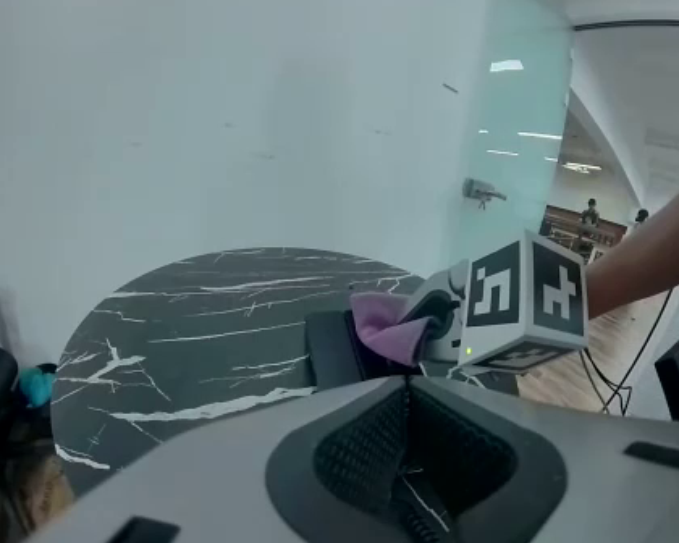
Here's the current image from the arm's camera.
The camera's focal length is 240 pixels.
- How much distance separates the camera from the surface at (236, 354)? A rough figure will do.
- 360mm
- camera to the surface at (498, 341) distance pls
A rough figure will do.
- 116mm
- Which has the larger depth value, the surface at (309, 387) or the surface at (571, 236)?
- The surface at (571, 236)
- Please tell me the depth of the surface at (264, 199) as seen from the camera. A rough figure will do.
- 760mm
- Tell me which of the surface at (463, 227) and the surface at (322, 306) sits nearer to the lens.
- The surface at (322, 306)
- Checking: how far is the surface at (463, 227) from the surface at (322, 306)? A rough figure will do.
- 855mm
